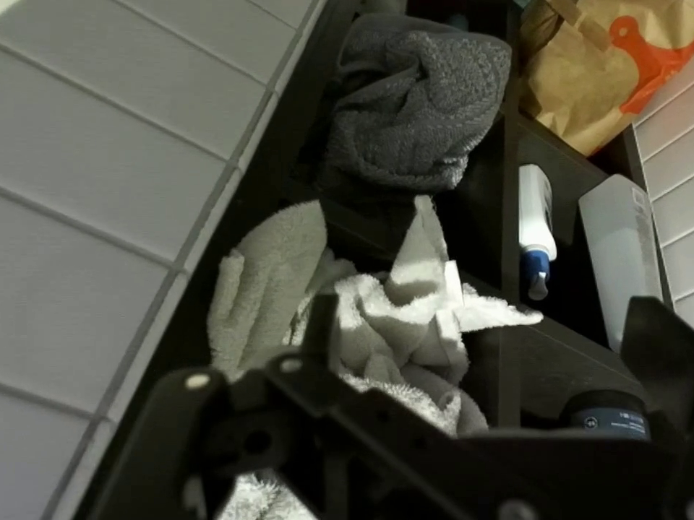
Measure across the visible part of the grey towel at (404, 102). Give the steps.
Actual size ≈ 12.3 cm
Opposite edges: (355, 90), (490, 123)
Apparent size = √((490 - 355)² + (123 - 90)²) = 139 px
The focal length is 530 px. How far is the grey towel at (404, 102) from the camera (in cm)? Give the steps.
Distance from the camera = focal length · actual size / apparent size = 530 · 12.3 / 139 = 46.9 cm
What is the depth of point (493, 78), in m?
0.45
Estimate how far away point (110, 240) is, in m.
0.22
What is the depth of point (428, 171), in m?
0.48
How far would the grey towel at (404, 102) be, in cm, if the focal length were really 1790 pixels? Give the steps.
Distance from the camera = focal length · actual size / apparent size = 1790 · 12.3 / 139 = 158.4 cm
